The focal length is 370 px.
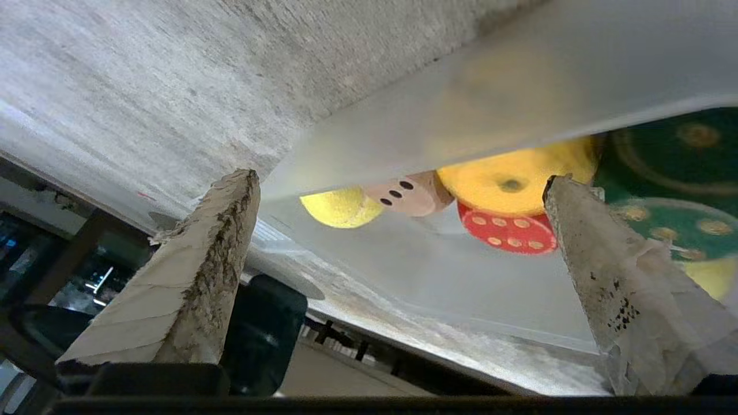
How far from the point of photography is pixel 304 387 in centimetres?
127.1

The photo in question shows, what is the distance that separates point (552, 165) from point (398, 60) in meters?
0.104

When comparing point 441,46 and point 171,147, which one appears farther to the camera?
point 171,147

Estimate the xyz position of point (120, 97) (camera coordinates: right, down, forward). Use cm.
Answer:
(-30.3, -13.6, 44.7)

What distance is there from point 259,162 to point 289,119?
0.129 metres

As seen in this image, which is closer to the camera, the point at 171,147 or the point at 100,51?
the point at 100,51

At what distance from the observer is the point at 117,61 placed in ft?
1.185

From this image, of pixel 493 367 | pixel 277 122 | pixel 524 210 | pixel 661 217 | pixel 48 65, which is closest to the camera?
pixel 661 217

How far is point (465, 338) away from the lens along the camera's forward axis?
765mm

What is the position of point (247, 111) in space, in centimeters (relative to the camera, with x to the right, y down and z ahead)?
(-10.9, -8.7, 32.8)

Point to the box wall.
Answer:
[519, 86]

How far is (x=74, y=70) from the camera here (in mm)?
435

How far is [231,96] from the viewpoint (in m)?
0.319

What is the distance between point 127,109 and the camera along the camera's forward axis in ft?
1.546

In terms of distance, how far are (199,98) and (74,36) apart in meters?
0.140

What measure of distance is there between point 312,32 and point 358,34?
0.095 feet

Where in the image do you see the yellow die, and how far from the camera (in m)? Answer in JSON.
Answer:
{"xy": [507, 178], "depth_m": 0.160}

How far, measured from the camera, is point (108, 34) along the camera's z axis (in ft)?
1.058

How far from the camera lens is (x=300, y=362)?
132.5 cm
